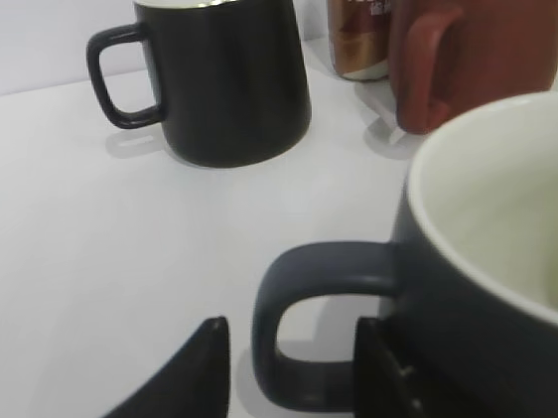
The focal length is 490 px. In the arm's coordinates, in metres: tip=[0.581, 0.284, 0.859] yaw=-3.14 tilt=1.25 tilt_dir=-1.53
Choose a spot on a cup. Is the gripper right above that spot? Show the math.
Cup: at (223, 59)
Going straight down, the gripper lands at: (298, 406)
Gap right in the picture ≈ -0.029 m
Gap up in the picture ≈ 0.161 m
Picture right, in the arm's axes = (cos(yaw), sin(yaw)) = (cos(-3.14), sin(-3.14)) = (-1.000, -0.002)
Picture up, in the arm's axes = (-sin(yaw), cos(yaw)) = (0.002, -1.000)
Move = gap right × picture right + gap up × picture up = -0.029 × (-1.000, -0.002) + 0.161 × (0.002, -1.000) = (0.029, -0.161) m
Goal = tip + move = (0.581, 0.284) + (0.029, -0.161) = (0.610, 0.123) m
Distance to move = √(0.029² + (-0.161)²) = 0.164 m
Lined up (within 0.02 m)? 0.164 ≥ 0.02, so no
